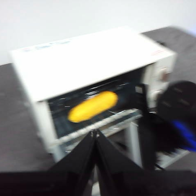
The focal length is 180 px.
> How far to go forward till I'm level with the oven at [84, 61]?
32.6 centimeters
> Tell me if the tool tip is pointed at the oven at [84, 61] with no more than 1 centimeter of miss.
No
